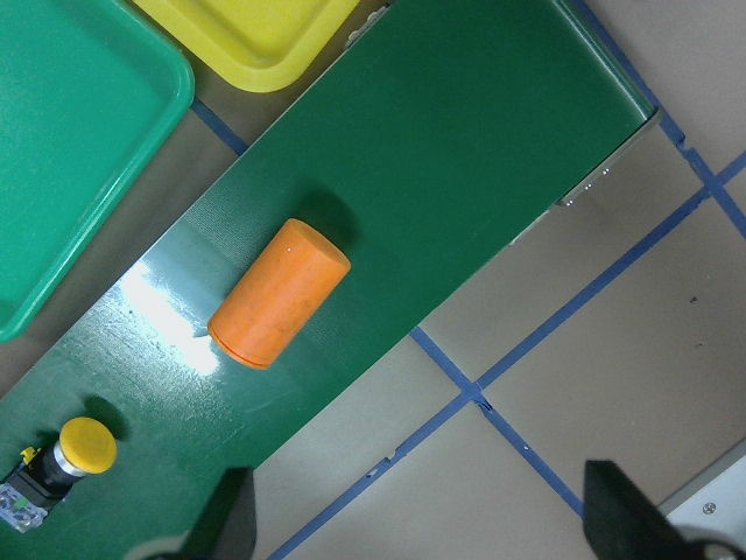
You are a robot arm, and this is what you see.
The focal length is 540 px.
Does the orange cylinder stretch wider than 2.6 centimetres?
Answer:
yes
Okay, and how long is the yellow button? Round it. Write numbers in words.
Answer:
four centimetres
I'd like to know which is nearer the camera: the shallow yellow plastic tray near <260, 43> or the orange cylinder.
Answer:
the orange cylinder
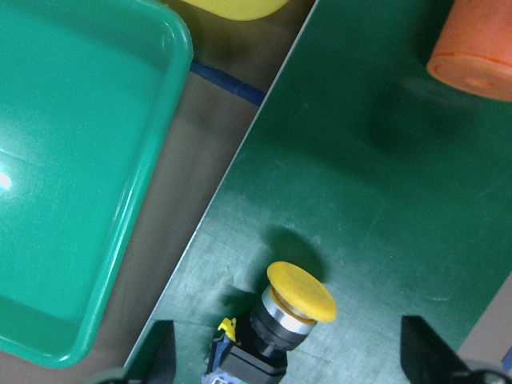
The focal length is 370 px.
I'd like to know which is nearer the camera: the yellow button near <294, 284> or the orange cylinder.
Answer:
the orange cylinder
